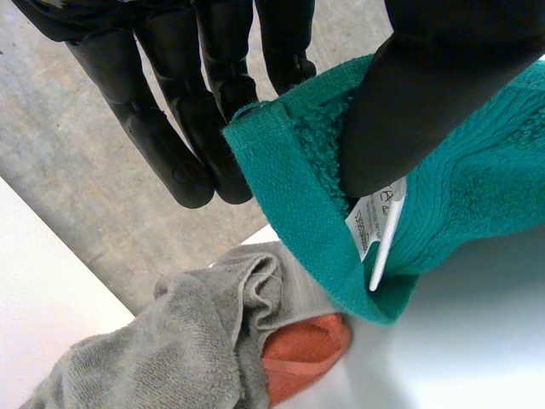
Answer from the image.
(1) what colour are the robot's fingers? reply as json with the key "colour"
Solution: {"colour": "black"}
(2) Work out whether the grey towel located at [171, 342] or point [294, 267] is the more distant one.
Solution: point [294, 267]
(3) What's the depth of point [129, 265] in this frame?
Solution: 61.7 cm
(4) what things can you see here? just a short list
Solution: towels, a black robot hand, a white surface, a concrete floor
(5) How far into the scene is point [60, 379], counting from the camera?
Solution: 27.8 cm
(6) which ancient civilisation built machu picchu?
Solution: machu picchu was built by the inca in the 15th century.
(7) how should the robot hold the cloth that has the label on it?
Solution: pinch it gently but firmly near the edge, since it's soft and can slip or bunch up.
